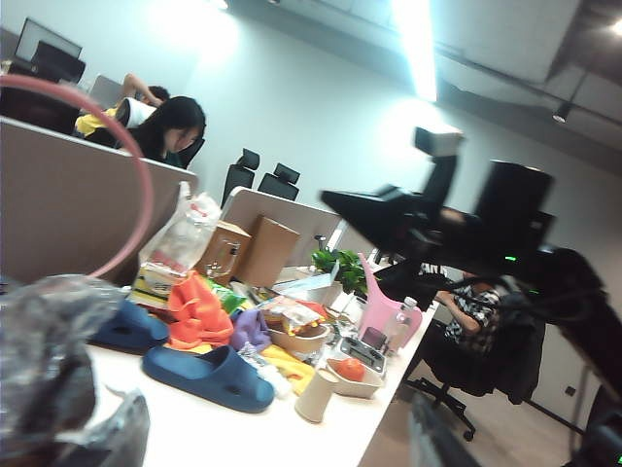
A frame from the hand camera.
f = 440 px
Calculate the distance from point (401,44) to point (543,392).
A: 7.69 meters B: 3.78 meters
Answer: B: 3.78 meters
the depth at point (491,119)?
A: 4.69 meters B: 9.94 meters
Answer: A: 4.69 meters
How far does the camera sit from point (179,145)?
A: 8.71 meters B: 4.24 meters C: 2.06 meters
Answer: C: 2.06 meters
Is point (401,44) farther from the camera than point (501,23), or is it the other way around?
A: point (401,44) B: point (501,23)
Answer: A: point (401,44)
